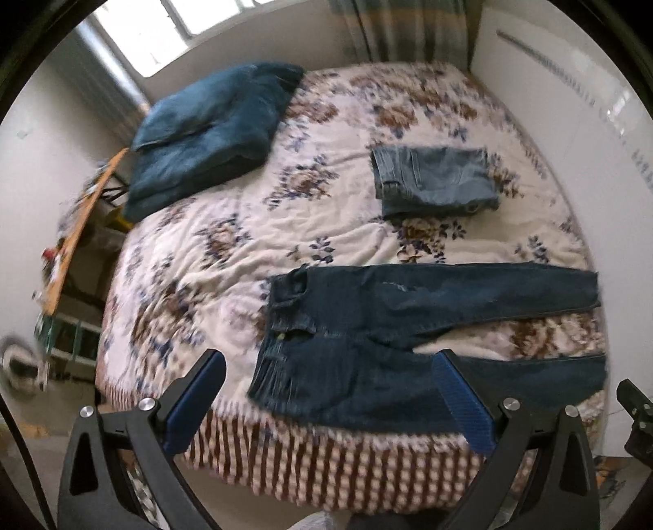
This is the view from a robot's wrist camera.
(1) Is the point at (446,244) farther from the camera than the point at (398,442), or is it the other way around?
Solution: the point at (446,244)
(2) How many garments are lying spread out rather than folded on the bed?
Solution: Just one is spread out.
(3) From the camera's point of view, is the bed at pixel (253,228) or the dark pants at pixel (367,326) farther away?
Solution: the bed
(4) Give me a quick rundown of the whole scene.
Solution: A wrist-style fisheye view looks over a bed with a floral cover and a brown checked edge. Dark jeans lie flat near the black and blue gripper jaws, with a folded denim item and a bulky blue folded bundle farther back. There's a window and curtains at the far end, and a cluttered small table on the left.
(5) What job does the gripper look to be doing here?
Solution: It looks like it's folding clothes, with jeans laid out in front of the gripper.
